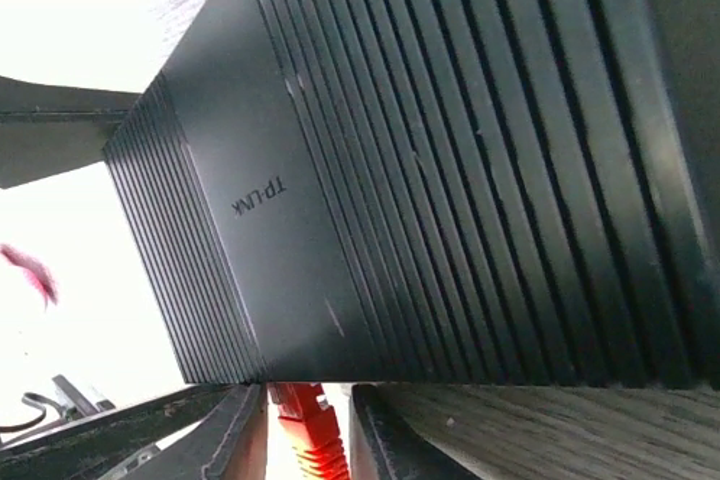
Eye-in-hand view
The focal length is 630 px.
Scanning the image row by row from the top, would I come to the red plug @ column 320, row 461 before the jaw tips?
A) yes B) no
B) no
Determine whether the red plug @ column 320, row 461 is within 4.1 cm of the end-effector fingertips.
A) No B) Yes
B) Yes
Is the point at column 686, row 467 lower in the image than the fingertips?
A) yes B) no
A) yes
